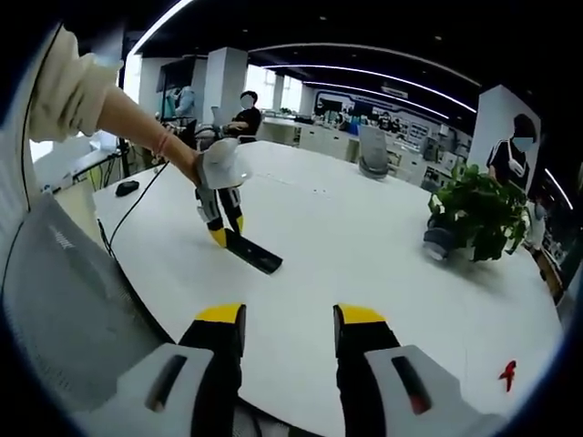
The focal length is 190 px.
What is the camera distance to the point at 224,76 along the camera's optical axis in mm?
3042

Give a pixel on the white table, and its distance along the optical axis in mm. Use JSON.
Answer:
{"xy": [364, 246], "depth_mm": 436}

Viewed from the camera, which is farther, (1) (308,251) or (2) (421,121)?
(2) (421,121)

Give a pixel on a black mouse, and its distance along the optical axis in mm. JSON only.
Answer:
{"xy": [127, 188], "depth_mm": 501}

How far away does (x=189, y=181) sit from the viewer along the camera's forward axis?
2.056ft

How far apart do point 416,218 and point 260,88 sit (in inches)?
214.50

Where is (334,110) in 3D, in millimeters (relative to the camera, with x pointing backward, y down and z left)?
(-4728, -3068, -1285)

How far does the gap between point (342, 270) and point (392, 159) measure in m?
2.472

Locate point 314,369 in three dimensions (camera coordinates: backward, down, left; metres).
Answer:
(-0.197, 0.201, -0.034)

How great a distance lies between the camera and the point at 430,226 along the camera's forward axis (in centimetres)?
49.3

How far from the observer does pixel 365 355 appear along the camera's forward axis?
0.061 metres

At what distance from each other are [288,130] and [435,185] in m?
2.748

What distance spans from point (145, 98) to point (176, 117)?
2.753 metres

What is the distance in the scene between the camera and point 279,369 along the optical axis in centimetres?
19.3

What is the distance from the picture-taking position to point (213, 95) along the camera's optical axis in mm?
3279

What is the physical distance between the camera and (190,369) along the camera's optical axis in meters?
0.047

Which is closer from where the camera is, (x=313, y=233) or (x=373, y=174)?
(x=313, y=233)

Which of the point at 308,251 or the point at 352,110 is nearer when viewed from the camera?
the point at 308,251

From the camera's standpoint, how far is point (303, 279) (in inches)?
13.17
